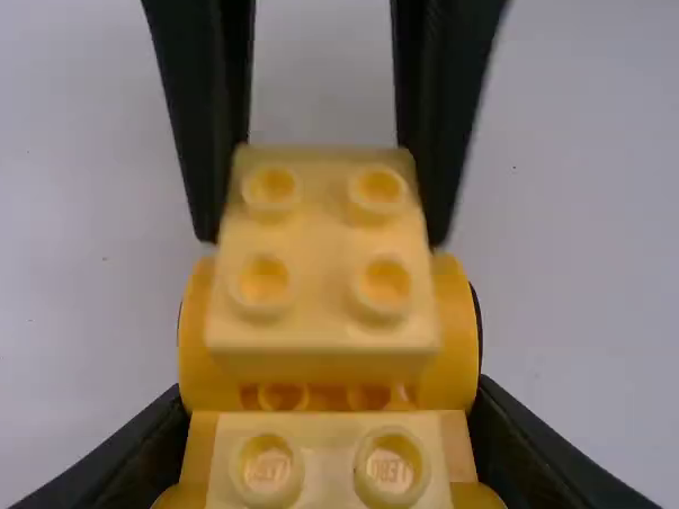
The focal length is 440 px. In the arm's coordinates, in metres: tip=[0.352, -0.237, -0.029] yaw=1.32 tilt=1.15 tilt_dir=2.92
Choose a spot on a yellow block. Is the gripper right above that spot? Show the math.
Yellow block: at (322, 300)
Spot straight below the gripper: (330, 402)
Gap right in the picture ≈ 0.002 m
Gap up in the picture ≈ 0.000 m
Picture right, in the arm's axes = (cos(yaw), sin(yaw)) = (cos(1.32), sin(1.32)) = (0.248, 0.969)
Picture up, in the arm's axes = (-sin(yaw), cos(yaw)) = (-0.969, 0.248)
Move = gap right × picture right + gap up × picture up = 0.002 × (0.248, 0.969) + 0.000 × (-0.969, 0.248) = (0.000, 0.002) m
Goal = tip + move = (0.352, -0.237) + (0.000, 0.002) = (0.352, -0.235) m
Distance to move = √(0.000² + 0.002²) = 0.002 m
Lined up (within 0.02 m)? 0.002 < 0.02, so yes
